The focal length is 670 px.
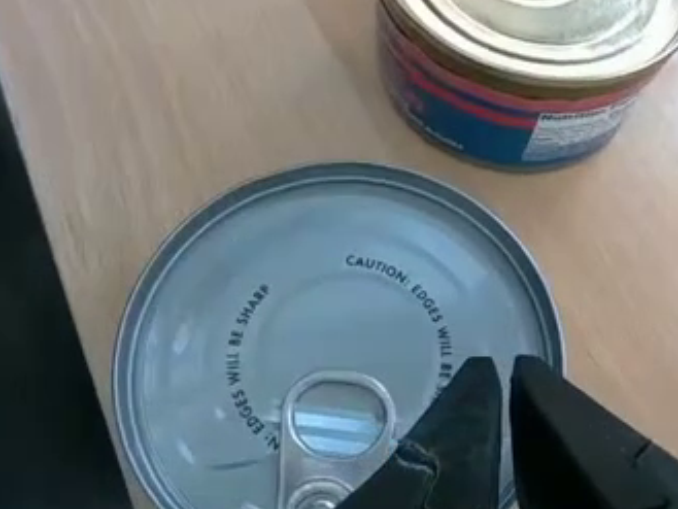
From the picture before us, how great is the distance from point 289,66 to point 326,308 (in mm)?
96

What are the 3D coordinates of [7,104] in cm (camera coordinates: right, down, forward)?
(-8.7, -4.0, 19.8)

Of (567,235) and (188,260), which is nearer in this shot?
(188,260)

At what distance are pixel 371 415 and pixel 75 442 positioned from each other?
0.249 feet

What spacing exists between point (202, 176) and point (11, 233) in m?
0.049

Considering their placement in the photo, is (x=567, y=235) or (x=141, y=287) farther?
(x=567, y=235)

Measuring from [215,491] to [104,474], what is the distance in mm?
48

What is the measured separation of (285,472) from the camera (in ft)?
0.401

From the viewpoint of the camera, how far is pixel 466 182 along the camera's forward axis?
0.185 metres

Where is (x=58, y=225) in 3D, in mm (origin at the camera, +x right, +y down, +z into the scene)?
(-68, -7, 181)

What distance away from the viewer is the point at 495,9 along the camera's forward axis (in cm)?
16.0

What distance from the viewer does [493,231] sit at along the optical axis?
138mm

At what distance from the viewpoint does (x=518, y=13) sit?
159 millimetres

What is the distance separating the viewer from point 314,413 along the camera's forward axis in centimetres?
12.7

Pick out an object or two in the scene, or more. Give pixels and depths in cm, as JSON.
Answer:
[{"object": "shelf", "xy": [211, 141], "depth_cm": 19.2}]

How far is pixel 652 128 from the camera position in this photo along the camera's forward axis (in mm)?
192

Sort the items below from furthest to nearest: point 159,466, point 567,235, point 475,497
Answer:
point 567,235 → point 159,466 → point 475,497

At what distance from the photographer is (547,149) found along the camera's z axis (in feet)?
0.570
